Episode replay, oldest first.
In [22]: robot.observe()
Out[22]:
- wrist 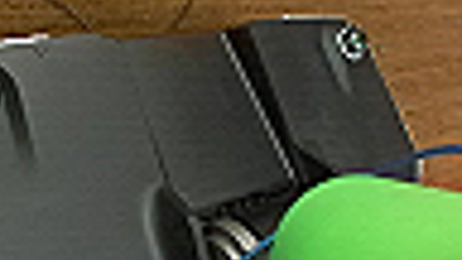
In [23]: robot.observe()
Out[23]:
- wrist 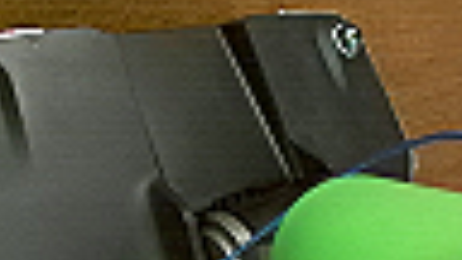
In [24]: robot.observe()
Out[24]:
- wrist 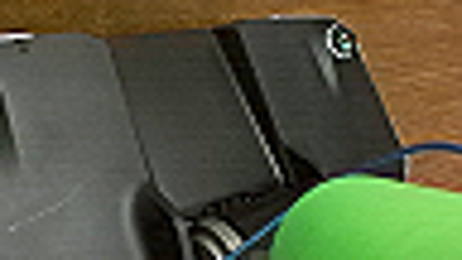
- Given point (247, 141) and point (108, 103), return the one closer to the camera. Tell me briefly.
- Closer: point (108, 103)
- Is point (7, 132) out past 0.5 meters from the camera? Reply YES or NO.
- NO
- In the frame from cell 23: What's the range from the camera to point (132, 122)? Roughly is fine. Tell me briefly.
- Maybe 0.47 meters.
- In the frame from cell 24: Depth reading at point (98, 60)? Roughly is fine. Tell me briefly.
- Depth: 0.49 meters.
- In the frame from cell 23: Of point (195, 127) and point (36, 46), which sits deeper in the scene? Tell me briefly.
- That's point (195, 127).
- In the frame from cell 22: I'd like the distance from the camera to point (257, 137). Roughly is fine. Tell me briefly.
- Roughly 0.59 meters from the viewpoint.
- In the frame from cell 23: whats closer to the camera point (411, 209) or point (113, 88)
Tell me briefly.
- It's point (411, 209).
